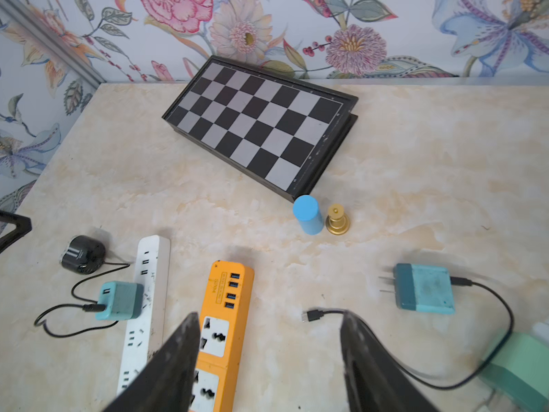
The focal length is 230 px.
depth of the spot at pixel <184, 294>
Somewhere near 33.0 centimeters.
Guess how far the green adapter at <522, 367> is from the lens.
I'd estimate 18.0 centimeters.
How do the loose teal adapter at <423, 289> and the orange power strip at <229, 304> compare, which is closer to the camera?
The nearer one is the loose teal adapter.
Camera-to-spot at pixel <539, 256> range?
The depth is 23.1 centimeters.
Checking: how far is the spot at pixel <388, 343> from my camera right now?
It's roughly 24.3 centimeters from the lens.
I'm trying to figure out how much farther back the spot at pixel <71, 53> is than the spot at pixel <470, 235>. Any idea?
Around 32.6 centimeters deeper.
How far into the scene is the spot at pixel <289, 153>, counting from the camera?
Roughly 31.4 centimeters from the viewpoint.
